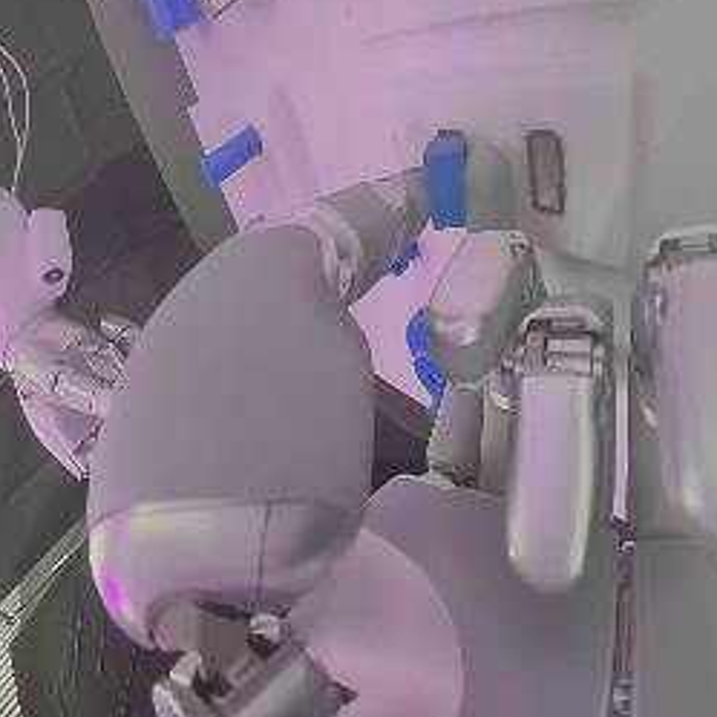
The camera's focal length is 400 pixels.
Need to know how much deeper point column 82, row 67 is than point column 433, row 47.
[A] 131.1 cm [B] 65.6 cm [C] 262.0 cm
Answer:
B
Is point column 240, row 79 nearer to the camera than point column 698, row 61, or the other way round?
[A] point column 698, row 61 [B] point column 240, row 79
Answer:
A
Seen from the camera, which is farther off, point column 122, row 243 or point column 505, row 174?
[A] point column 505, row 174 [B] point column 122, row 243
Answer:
B
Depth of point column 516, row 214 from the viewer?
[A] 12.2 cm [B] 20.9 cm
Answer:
A
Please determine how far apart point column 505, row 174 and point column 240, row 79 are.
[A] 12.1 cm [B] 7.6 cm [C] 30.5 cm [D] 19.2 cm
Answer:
D
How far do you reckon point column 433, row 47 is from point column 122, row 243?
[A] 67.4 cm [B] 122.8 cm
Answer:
B
